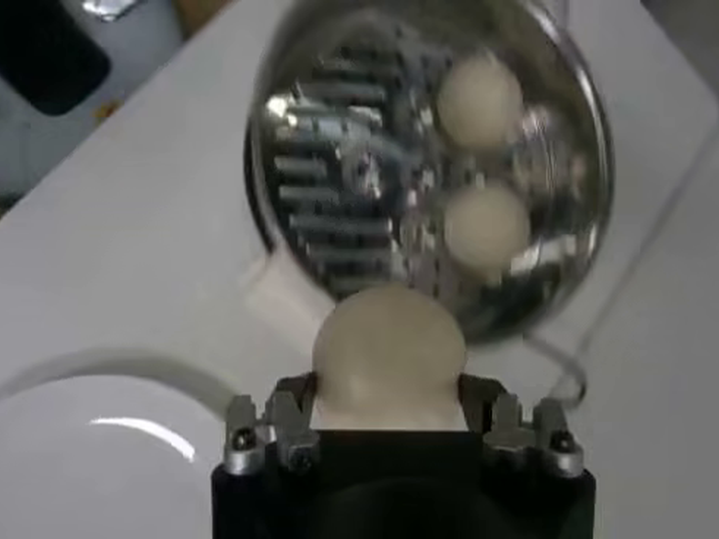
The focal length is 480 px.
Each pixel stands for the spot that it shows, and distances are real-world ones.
Please compute the straight-line distance between pixel (694,204) and pixel (542,210). Roughly is fine. Write numbers in words.

thirty-eight centimetres

How far from the camera would you say pixel (694,204) is? Roughly is fine. Write numbers in words.

sixty-six centimetres

Of pixel (148,384) and pixel (278,189), which sits deeper in the scene?

pixel (148,384)

For pixel (532,340) and pixel (542,210), how much farther from the camera is the first? Roughly is fine. Write numbers in words.

seventeen centimetres

Range to pixel (182,457)? Roughly is fine. Write numbers in words.

forty-eight centimetres

Can you tell how far pixel (94,141) is from the camera? Roughly is fine. Write numbers in words.

forty-eight centimetres

Please give distance of pixel (532,340) from pixel (94,141). Roughly is fine. Write numbers in words.

fifty-five centimetres

